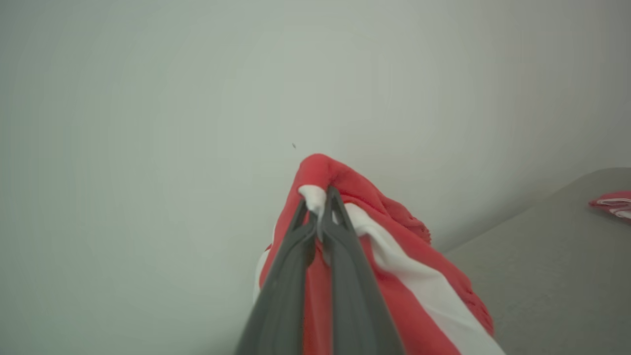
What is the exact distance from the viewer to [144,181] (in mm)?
356

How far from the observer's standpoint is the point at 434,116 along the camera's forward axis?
0.48 meters

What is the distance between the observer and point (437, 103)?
471 millimetres

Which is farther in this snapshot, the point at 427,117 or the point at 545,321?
the point at 427,117

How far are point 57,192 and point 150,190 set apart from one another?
121 millimetres

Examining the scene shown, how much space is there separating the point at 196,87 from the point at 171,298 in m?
0.37

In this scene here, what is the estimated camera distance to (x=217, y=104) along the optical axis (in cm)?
35.5

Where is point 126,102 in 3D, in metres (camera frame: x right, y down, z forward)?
(-0.262, -0.117, 0.321)

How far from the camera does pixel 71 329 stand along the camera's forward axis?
0.39 metres

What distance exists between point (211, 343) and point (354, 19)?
66.5 centimetres

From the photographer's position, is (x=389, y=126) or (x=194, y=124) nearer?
(x=194, y=124)

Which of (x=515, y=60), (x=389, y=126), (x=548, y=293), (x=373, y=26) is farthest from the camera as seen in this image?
(x=515, y=60)

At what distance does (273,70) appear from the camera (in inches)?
14.33

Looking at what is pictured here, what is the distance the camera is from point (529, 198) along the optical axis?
663 mm

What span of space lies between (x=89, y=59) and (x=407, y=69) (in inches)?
18.95

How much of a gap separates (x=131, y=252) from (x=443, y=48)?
65.4 centimetres

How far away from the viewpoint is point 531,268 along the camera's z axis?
35.6 centimetres

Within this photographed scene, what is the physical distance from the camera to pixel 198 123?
1.165ft

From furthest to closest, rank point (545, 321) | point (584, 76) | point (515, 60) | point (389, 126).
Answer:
1. point (584, 76)
2. point (515, 60)
3. point (389, 126)
4. point (545, 321)

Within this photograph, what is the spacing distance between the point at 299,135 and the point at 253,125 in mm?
78

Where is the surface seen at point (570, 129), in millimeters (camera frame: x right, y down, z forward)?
(695, -160, 627)

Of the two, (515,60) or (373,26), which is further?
(515,60)

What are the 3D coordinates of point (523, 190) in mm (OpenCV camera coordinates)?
(565, 6, 642)
